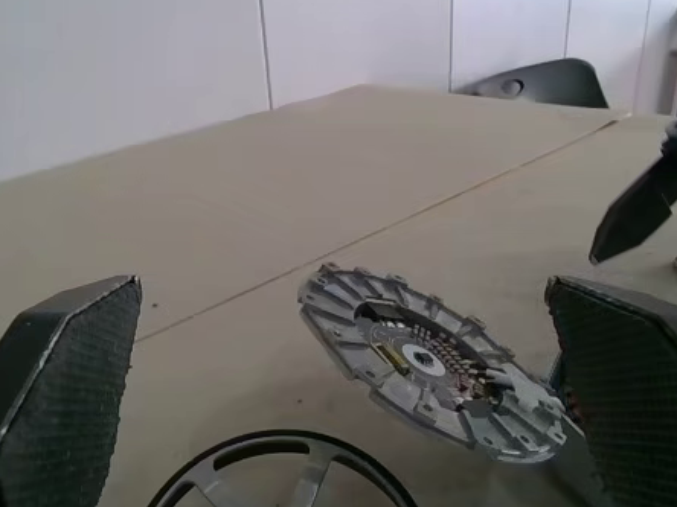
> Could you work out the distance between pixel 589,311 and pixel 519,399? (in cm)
Roughly 10.7cm
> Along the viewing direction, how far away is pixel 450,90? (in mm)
Roughly 1044mm
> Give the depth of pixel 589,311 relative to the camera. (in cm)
Roughly 9.4cm
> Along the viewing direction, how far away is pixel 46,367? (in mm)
Roughly 66mm
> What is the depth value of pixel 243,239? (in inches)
Roughly 16.3in
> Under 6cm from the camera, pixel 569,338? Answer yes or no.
No
